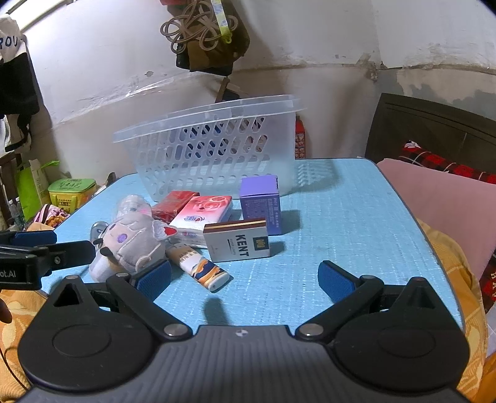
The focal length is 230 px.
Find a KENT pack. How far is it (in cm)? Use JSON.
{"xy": [239, 245], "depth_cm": 20.3}
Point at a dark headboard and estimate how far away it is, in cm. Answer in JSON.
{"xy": [434, 130], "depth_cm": 65.4}
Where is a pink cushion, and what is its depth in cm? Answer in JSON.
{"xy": [440, 198], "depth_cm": 49.8}
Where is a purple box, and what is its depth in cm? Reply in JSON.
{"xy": [260, 201], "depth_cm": 21.5}
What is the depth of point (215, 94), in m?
0.946
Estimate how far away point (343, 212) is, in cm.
25.4
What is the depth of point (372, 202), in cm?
26.1
